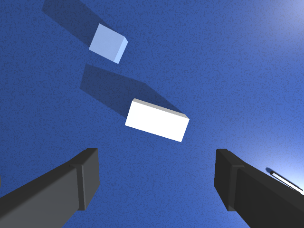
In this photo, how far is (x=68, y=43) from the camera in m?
0.229

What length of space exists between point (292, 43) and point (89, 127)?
28.6 centimetres

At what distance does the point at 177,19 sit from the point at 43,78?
0.183 m

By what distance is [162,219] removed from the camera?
0.909ft

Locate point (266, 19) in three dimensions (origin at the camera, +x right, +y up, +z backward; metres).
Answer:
(0.142, 0.117, -0.225)

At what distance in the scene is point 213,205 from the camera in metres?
0.273

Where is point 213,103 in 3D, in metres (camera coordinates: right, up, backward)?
(0.083, 0.014, -0.244)

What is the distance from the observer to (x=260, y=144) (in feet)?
0.838

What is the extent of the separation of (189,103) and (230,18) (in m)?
0.116

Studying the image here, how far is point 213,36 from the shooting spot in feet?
0.749

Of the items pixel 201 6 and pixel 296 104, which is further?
pixel 296 104

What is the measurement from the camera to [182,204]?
0.273m

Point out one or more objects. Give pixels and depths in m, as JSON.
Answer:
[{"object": "cube", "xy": [108, 44], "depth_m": 0.202}, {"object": "block", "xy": [157, 120], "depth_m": 0.217}]

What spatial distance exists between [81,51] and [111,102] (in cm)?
7.2

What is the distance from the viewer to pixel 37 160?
0.258 meters

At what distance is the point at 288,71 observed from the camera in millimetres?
237
